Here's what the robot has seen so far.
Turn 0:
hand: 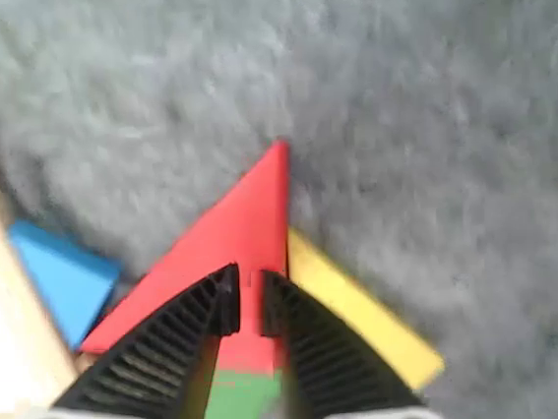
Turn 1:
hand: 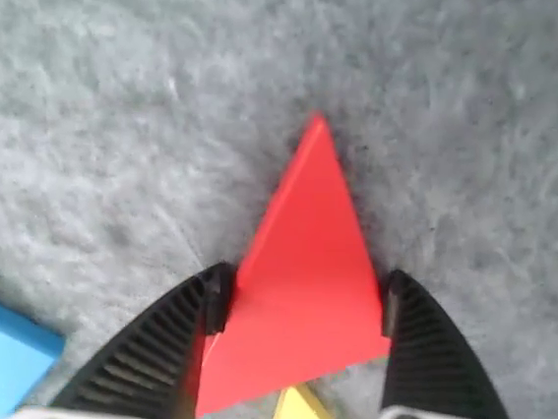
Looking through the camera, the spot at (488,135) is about 10.3 cm away.
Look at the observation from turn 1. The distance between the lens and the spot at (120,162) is 10.6 cm.
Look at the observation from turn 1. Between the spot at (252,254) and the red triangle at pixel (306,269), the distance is 1.4 cm.
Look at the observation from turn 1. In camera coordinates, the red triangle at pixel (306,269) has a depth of 11.4 cm.
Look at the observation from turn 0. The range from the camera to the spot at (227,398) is 16.2 cm.
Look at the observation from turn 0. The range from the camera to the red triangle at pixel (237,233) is 14.2 cm.
